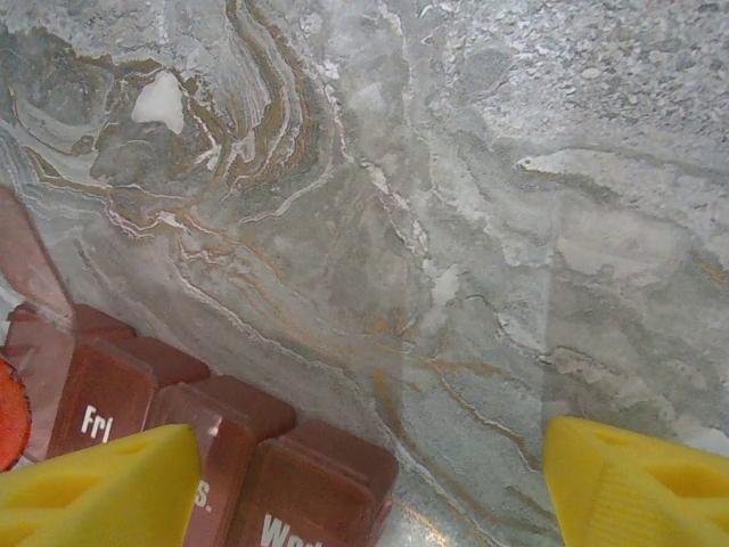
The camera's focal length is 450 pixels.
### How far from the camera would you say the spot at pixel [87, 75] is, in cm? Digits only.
14.9

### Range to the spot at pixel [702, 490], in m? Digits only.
0.070

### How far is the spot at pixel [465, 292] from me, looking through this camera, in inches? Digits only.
4.1

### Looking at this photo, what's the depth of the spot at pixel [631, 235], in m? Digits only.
0.093

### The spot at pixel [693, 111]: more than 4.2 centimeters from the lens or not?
yes

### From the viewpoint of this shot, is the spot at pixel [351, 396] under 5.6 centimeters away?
no

